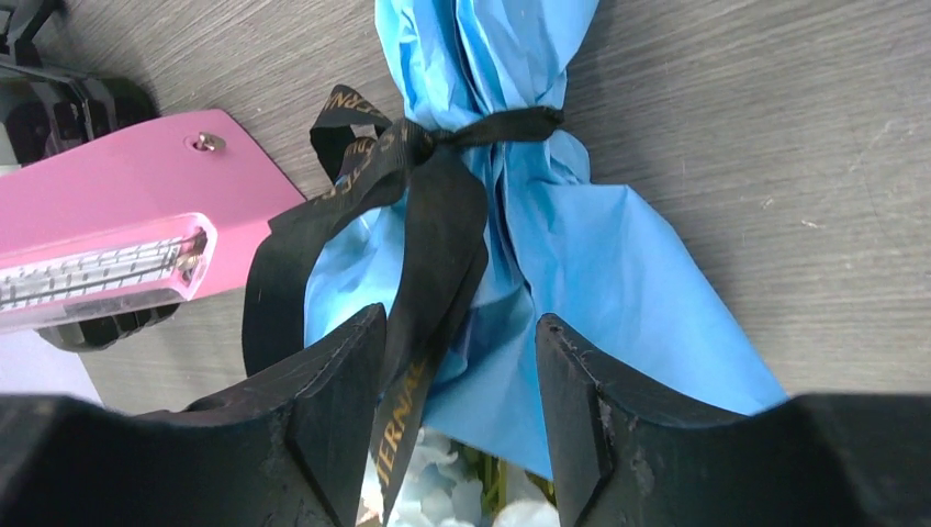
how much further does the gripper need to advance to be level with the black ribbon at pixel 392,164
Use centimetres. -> About 4.3 centimetres.
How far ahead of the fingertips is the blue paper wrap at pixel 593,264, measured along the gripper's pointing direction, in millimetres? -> Approximately 29 millimetres.
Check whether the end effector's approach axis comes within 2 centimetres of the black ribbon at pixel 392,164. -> Nope
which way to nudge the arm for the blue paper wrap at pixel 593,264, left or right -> Right.
